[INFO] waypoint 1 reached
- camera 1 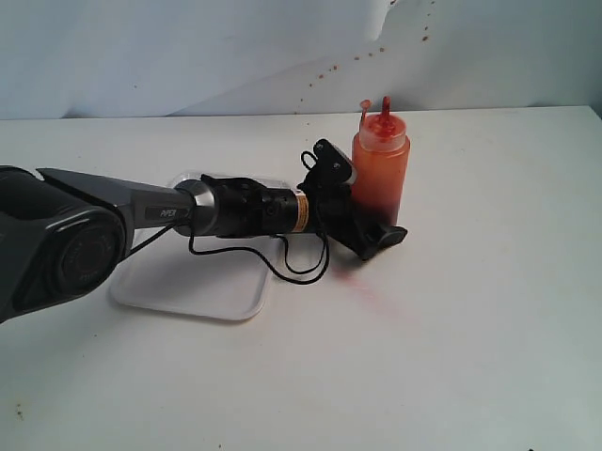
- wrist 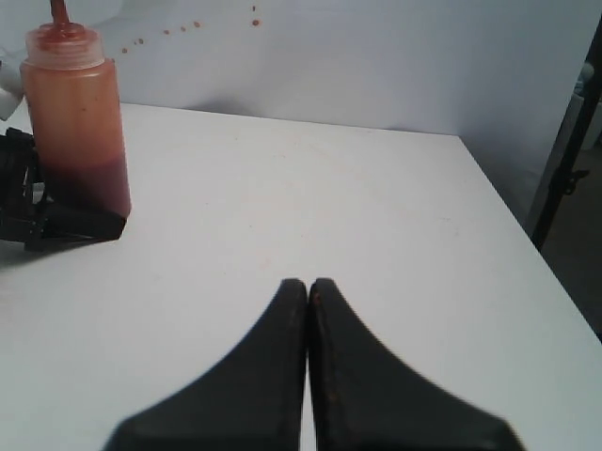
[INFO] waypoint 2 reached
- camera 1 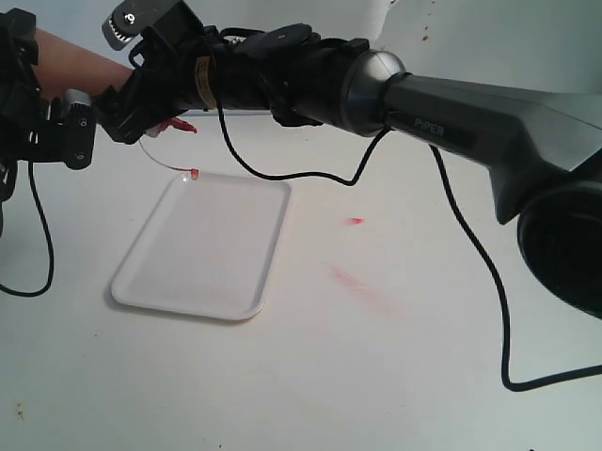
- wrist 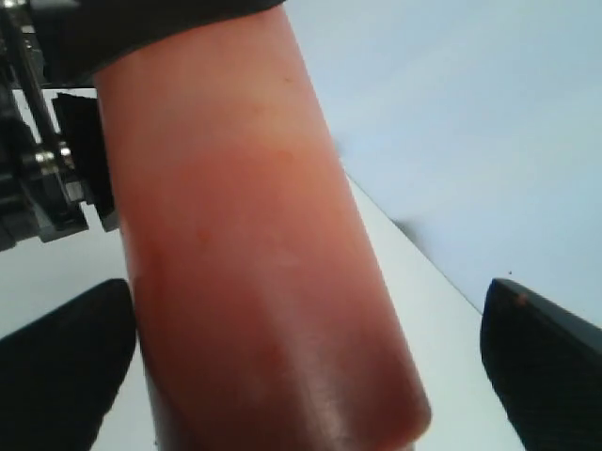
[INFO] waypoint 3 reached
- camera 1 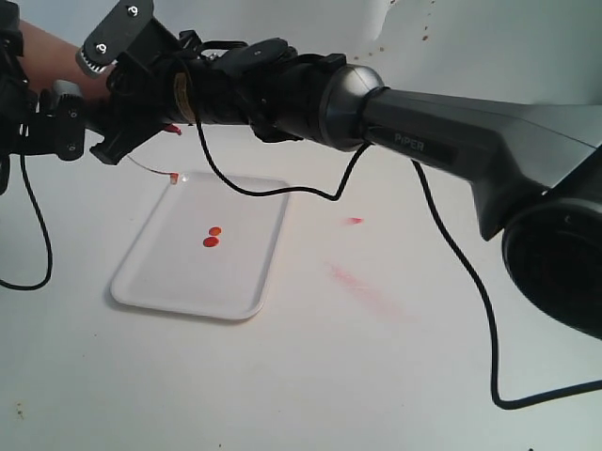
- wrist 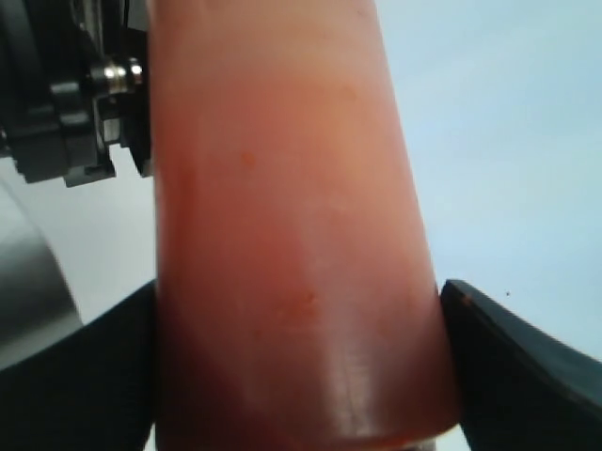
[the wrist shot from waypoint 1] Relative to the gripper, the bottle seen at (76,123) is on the left.
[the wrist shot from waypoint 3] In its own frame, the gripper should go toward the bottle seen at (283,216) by 0.2 inches left and 1.6 inches up.
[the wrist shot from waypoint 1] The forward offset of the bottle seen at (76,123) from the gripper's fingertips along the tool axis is 11.1 inches.
